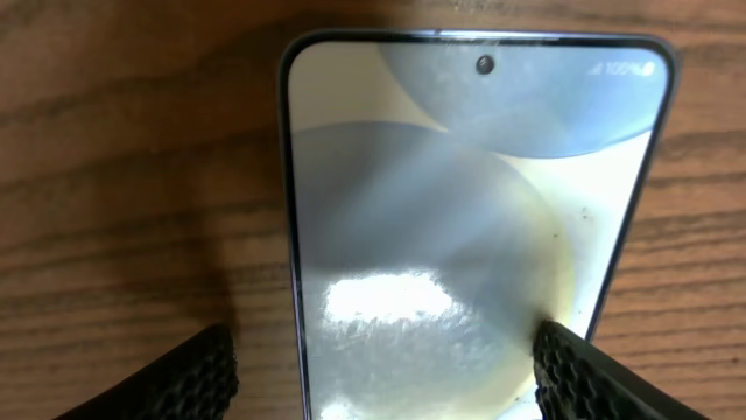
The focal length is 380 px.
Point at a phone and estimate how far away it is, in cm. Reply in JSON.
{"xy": [470, 135], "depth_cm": 8.2}
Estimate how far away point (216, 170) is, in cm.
8.3
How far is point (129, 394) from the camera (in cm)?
6.1
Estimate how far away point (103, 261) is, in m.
0.091
